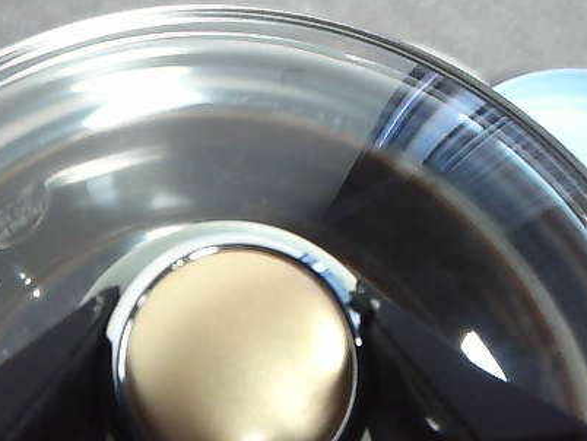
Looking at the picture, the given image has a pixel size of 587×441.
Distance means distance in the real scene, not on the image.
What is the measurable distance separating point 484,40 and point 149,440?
1.259ft

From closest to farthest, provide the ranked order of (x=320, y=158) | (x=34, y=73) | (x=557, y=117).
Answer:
(x=34, y=73)
(x=320, y=158)
(x=557, y=117)

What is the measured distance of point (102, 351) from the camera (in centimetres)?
10.8

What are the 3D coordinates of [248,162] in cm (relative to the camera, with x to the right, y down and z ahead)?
(-1.3, -1.7, 19.1)

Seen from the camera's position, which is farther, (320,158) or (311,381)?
(320,158)

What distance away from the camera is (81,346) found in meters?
0.10

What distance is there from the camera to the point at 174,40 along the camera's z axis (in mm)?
178

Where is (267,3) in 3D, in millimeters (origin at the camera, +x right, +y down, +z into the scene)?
(-16, -139, 415)

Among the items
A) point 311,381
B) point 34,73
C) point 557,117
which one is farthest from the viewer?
point 557,117

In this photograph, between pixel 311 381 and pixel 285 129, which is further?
pixel 285 129

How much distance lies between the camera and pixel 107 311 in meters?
0.12

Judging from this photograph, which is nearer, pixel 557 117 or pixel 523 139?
pixel 523 139

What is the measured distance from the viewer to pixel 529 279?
0.18 m

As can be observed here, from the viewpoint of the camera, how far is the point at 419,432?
95mm

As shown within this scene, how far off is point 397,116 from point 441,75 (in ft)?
0.05

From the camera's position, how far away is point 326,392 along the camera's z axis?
0.10 metres

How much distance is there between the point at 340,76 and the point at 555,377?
0.10 meters

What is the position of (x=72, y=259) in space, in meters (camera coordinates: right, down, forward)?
(-0.063, 0.011, 0.187)

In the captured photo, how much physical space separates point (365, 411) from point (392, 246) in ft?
0.27

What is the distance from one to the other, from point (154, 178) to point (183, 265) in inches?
3.34

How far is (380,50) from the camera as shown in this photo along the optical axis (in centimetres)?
18.3

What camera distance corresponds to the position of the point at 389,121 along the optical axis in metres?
0.19
